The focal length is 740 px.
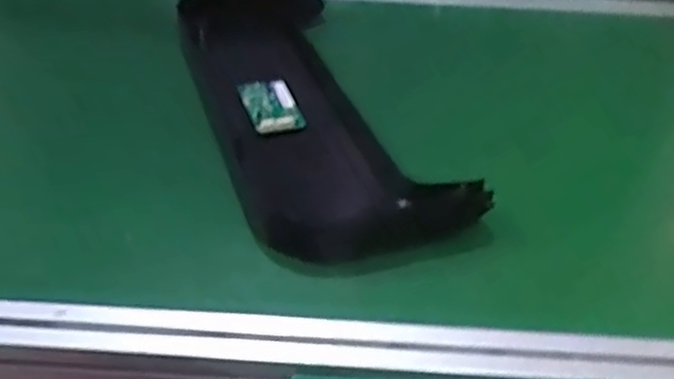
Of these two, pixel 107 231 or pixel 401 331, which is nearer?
pixel 401 331

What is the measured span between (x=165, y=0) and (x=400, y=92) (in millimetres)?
478

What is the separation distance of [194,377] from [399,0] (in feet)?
2.338

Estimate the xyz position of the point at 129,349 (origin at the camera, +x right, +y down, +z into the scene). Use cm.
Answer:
(-14.2, 11.0, 50.8)

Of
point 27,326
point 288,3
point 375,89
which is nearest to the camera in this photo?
point 27,326

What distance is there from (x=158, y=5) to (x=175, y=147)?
7.78 inches

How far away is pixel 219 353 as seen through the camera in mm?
503

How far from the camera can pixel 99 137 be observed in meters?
0.974

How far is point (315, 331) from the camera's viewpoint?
20.47 inches

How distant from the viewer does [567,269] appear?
3.264 feet

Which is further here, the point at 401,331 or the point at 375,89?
the point at 375,89

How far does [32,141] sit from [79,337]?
61.4 cm

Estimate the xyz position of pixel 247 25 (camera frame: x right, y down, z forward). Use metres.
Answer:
(-0.114, -0.209, 0.941)

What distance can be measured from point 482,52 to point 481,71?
1.86 inches

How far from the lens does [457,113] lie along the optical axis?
1317 millimetres

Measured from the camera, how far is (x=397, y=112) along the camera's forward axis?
131.8 centimetres

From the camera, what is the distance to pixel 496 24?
1092 millimetres

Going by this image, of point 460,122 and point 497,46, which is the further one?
point 460,122

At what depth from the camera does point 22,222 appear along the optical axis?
1.059m

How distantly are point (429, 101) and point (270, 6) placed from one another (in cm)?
47.9

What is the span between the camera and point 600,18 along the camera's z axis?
3.489ft

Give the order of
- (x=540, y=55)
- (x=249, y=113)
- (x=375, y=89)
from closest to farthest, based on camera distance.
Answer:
(x=249, y=113) → (x=540, y=55) → (x=375, y=89)

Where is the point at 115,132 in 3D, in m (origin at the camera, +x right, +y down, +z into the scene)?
(-0.289, -0.075, 0.970)
